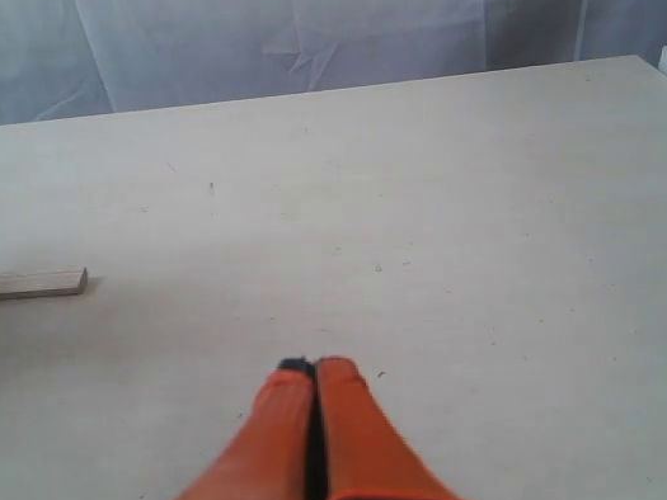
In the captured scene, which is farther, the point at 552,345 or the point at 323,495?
the point at 552,345

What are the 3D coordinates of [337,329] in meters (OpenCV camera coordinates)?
(0.002, 0.047, 0.374)

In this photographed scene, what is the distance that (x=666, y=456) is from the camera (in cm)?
29.3

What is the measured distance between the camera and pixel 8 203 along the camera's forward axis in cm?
52.6

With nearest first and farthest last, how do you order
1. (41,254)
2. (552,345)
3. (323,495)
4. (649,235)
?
(323,495)
(552,345)
(649,235)
(41,254)

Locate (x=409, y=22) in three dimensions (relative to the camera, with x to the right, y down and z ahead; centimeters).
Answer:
(8.8, -26.4, 72.6)

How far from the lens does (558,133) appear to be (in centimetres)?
54.4

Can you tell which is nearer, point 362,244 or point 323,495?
point 323,495

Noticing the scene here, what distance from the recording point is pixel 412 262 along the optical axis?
419 millimetres

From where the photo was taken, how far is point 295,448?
85 millimetres

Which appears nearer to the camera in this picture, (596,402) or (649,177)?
(596,402)

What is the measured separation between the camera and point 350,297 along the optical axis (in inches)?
15.59

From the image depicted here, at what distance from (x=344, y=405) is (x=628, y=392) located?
0.898 ft

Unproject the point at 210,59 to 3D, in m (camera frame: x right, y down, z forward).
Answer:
(-0.150, -0.232, 0.755)

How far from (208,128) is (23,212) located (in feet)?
0.613

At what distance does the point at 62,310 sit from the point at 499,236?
296mm

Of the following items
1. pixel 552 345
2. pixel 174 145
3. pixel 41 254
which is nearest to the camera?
pixel 552 345

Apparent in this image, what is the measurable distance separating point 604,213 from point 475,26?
0.365 meters

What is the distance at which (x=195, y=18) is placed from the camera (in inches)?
28.64

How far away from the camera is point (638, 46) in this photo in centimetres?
72.8

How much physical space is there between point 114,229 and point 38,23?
0.393m

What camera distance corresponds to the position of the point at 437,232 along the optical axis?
443mm

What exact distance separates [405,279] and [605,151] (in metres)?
0.226
